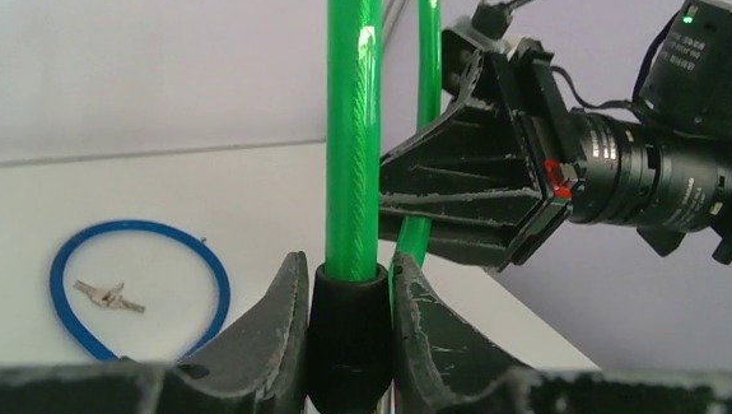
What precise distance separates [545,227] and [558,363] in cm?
57.4

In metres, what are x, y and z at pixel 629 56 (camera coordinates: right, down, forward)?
(0.364, -0.207, 0.751)

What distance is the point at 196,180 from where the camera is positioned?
2.475 feet

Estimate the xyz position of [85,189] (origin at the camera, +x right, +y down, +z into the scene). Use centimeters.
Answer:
(-33.3, -2.1, 64.5)

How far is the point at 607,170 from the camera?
259 mm

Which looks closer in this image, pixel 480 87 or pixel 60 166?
pixel 480 87

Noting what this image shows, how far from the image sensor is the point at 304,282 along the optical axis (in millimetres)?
115

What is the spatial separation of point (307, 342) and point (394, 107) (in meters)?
0.940

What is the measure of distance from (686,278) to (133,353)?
70.1cm

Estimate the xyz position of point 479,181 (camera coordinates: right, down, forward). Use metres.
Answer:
(0.049, -0.011, 0.238)

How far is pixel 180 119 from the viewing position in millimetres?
787

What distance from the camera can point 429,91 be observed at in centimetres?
23.6

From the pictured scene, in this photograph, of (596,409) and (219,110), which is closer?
(596,409)

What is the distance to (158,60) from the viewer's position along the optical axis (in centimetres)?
70.5

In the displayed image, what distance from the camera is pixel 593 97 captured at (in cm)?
78.9

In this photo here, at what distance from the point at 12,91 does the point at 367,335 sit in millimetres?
662

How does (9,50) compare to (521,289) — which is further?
(521,289)

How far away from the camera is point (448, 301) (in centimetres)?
75.9

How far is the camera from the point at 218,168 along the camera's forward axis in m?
0.802

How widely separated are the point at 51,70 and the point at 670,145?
629 mm

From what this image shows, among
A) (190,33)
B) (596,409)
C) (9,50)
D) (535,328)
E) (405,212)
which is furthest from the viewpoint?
(535,328)

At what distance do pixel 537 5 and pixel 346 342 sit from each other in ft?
2.756

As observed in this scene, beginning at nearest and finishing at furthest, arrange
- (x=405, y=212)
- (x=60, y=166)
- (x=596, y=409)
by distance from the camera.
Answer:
(x=596, y=409) < (x=405, y=212) < (x=60, y=166)
